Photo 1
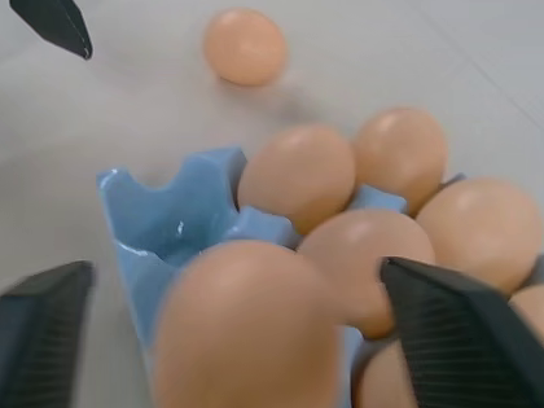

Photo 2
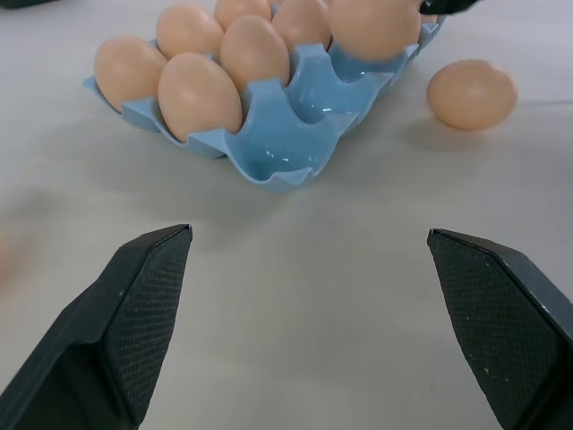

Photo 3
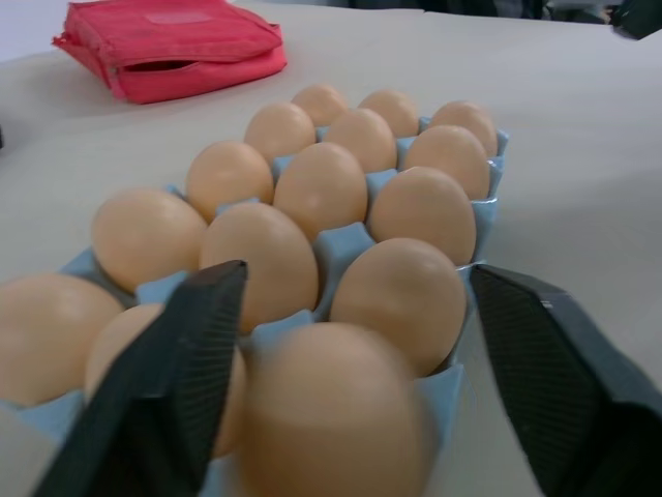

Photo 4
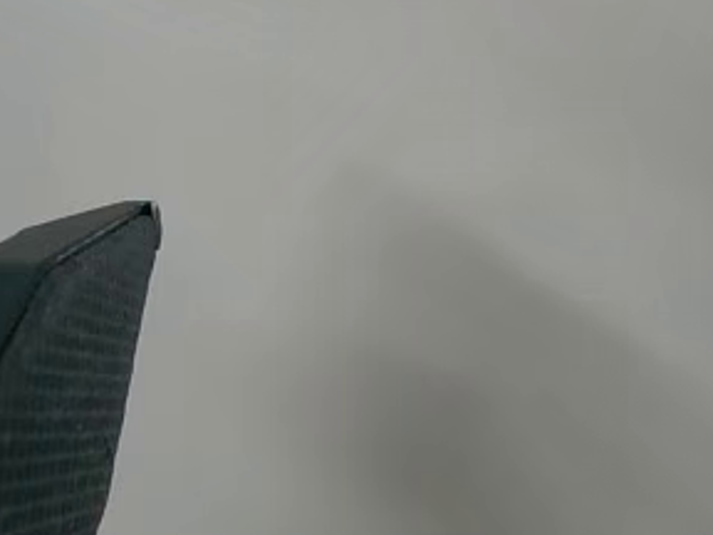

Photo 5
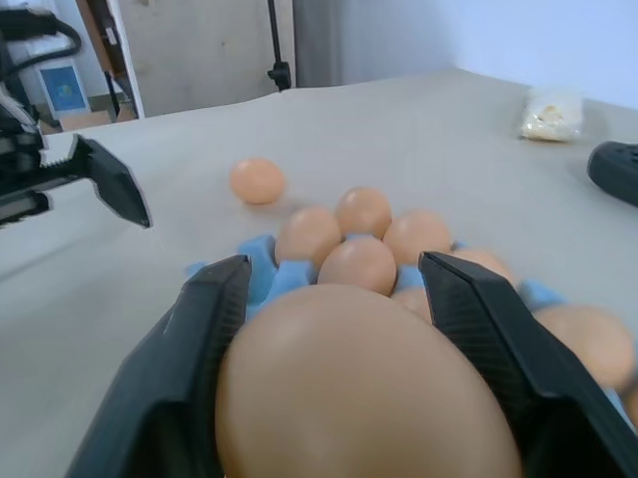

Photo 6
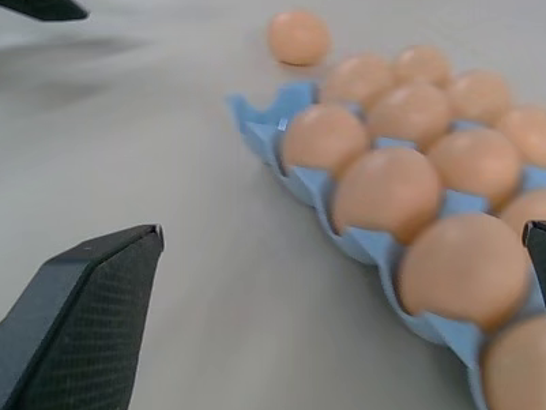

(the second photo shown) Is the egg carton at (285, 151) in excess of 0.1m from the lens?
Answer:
Yes.
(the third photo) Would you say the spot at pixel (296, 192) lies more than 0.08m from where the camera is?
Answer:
Yes.
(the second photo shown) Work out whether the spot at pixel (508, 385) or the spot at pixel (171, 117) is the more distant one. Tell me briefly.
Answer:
Looks like the spot at pixel (171, 117).
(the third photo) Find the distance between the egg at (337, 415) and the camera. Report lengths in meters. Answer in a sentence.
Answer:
It's about 0.088m away.
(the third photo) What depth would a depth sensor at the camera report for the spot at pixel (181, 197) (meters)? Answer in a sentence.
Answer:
That's 0.184m.
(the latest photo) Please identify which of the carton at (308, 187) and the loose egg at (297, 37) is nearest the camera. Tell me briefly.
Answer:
The carton, it seems.
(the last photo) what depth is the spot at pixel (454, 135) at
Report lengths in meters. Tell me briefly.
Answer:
Maybe 0.239m.
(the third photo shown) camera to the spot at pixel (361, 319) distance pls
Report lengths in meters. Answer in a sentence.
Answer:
The camera is 0.121m from the spot at pixel (361, 319).
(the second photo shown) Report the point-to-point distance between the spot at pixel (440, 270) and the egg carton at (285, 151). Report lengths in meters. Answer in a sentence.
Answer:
They're about 0.111m apart.
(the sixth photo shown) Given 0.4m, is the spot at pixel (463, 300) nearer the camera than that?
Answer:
Yes.
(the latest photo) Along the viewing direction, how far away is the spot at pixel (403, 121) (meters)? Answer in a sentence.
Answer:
I'd say 0.260m.
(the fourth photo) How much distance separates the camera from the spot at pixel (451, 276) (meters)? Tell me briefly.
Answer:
Approximately 0.134m.
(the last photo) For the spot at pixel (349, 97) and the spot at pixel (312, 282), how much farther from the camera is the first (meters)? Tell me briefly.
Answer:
Approximately 0.064m.
